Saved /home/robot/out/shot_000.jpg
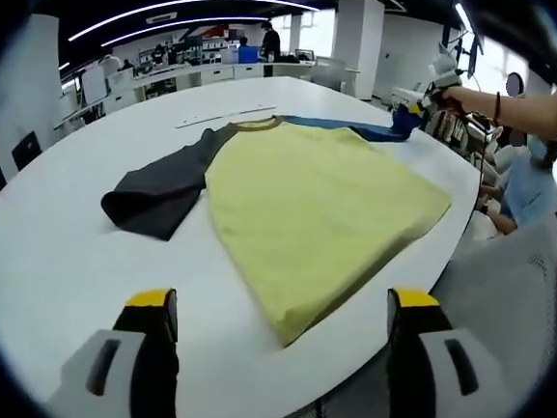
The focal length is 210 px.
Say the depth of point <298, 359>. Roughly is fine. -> It's 13 cm away.
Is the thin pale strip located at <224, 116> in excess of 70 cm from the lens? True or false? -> False.
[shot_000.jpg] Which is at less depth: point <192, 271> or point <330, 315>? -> Point <330, 315>.
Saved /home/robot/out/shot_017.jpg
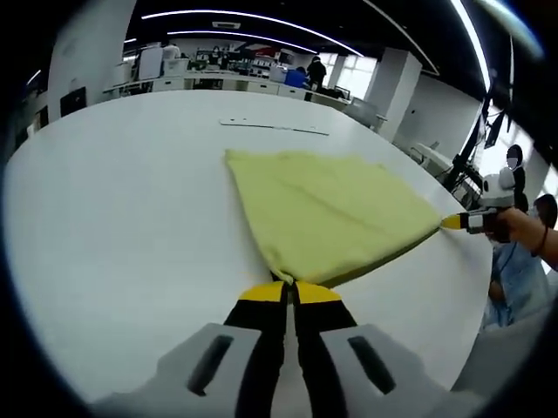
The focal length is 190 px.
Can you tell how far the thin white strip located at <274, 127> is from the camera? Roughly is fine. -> I'd estimate 41 cm.
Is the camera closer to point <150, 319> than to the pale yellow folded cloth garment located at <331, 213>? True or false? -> True.
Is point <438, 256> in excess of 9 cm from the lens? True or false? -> True.
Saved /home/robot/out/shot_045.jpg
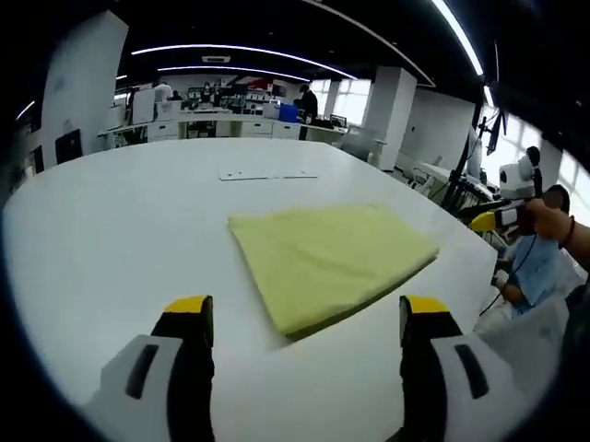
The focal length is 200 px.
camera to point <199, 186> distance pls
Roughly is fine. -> 41 cm or so.
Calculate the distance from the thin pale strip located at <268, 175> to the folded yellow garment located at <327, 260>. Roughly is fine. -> About 34 cm apart.
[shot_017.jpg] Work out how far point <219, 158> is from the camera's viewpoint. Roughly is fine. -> Looks like 25 cm.
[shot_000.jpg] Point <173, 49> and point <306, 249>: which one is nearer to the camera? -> Pretty sure it's point <306, 249>.
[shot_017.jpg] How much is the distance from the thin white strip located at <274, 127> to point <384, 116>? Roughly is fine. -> Straight line: 427 cm.
